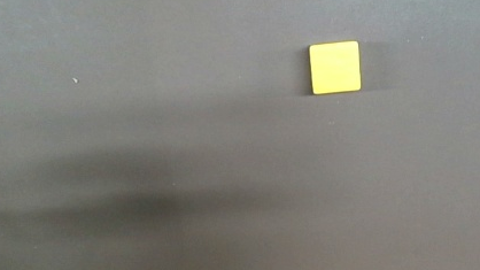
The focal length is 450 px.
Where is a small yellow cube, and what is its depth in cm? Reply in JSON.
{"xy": [334, 61], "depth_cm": 46.8}
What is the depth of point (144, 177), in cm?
55.6
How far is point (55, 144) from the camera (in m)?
0.545
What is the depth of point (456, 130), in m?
0.524
